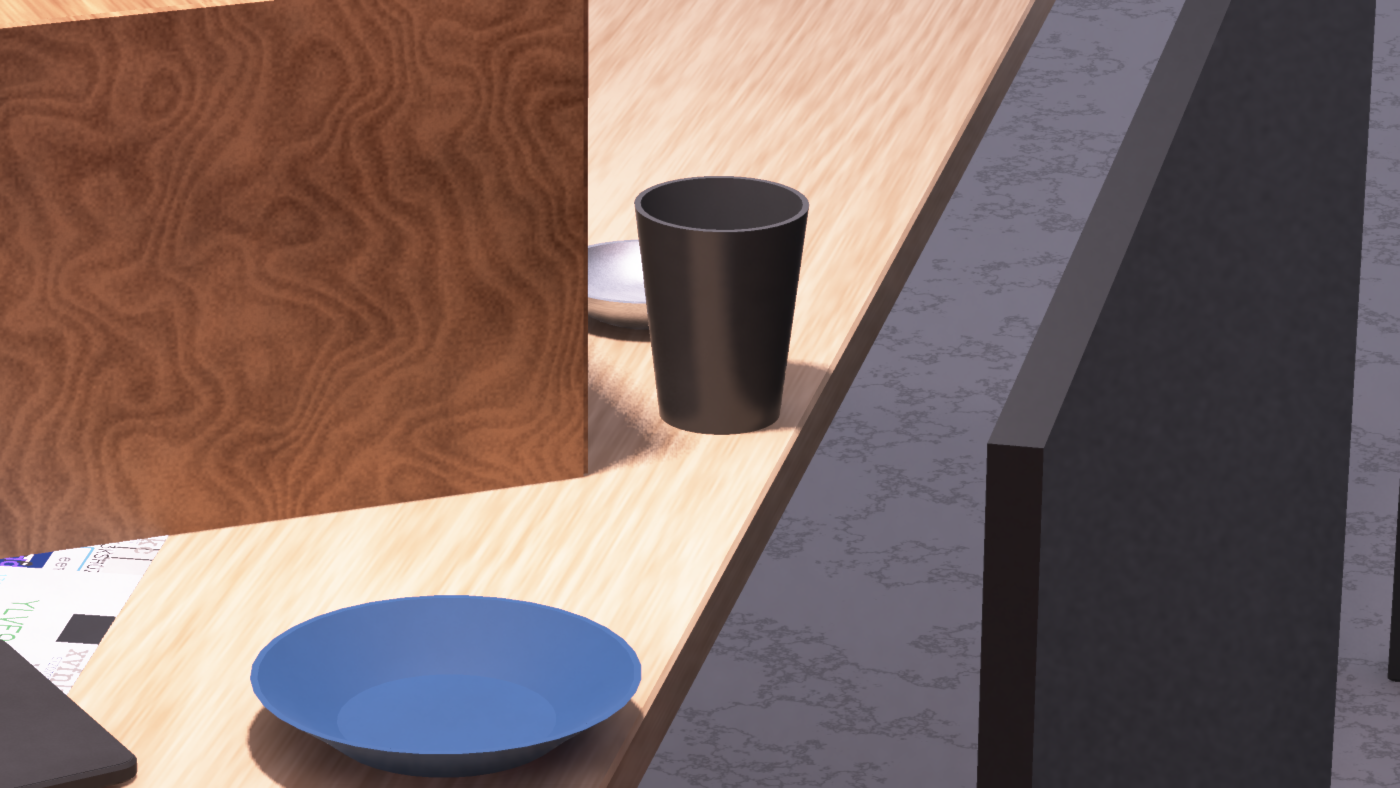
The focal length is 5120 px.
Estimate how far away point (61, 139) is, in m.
2.170
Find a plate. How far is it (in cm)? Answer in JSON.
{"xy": [446, 681], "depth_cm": 209.8}
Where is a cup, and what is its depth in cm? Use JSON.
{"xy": [720, 297], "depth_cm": 233.9}
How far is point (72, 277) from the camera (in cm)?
219.3
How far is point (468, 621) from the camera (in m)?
2.121
